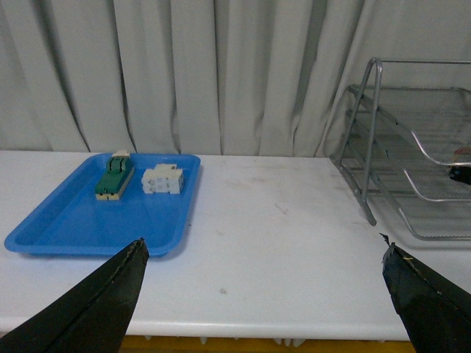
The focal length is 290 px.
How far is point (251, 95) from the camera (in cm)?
66.5
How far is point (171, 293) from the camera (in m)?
0.39
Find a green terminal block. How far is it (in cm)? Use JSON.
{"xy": [115, 184], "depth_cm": 57.9}
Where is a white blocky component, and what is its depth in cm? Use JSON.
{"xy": [163, 179], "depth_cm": 58.2}
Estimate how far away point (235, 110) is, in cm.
67.7
